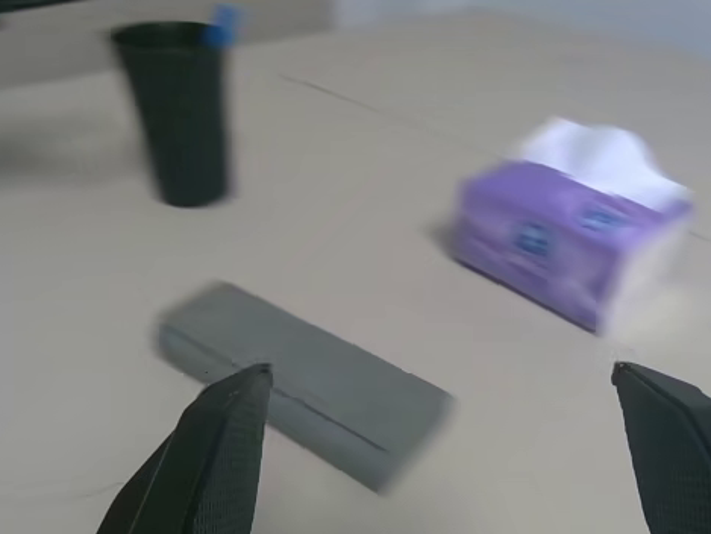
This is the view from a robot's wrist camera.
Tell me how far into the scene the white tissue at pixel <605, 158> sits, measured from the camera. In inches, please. Around 15.6 in.
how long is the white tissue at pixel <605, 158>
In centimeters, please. Around 11.1 cm.
